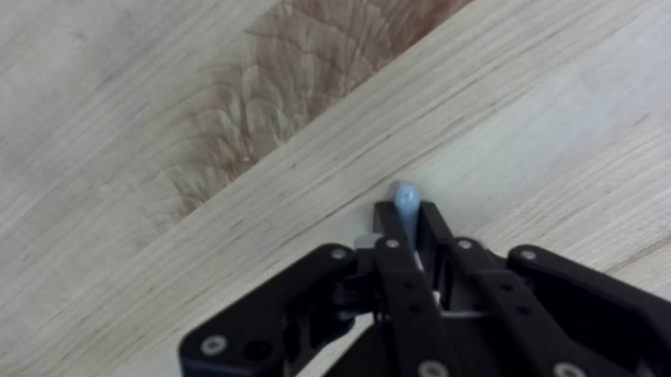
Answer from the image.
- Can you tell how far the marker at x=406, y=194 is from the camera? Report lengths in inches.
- 6.4 inches
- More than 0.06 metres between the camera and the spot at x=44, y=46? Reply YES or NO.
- YES
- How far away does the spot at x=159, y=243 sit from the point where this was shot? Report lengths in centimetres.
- 17.3 centimetres
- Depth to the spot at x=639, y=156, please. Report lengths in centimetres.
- 16.6 centimetres
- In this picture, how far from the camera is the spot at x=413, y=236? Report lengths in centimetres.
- 16.6 centimetres
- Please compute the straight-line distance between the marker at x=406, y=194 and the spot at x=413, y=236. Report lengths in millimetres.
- 19 millimetres
